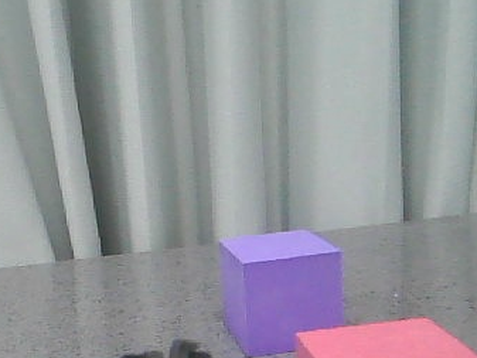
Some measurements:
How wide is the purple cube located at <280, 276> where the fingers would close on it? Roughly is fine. 8 centimeters
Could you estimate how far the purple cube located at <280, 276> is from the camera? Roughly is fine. 41 centimeters
